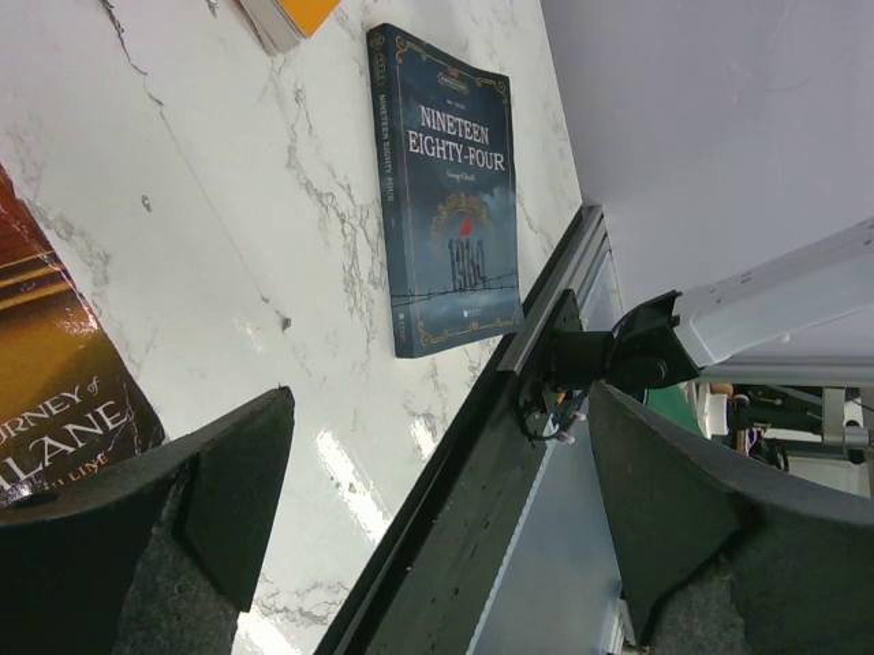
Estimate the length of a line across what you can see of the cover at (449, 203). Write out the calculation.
Actual span ~ 20.9 cm
Endpoints: (437, 49), (461, 344)
Apparent span = sqrt((461 - 437)**2 + (344 - 49)**2) = 296 px
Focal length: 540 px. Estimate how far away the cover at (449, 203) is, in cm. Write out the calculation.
Depth = focal length * actual span / apparent span = 540 * 20.9 / 296 = 38.1 cm
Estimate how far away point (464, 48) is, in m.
0.445
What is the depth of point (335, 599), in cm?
30.5
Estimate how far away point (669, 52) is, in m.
0.633
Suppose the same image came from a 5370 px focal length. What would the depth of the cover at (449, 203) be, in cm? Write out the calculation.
Depth = focal length * actual span / apparent span = 5370 * 20.9 / 296 = 379.2 cm
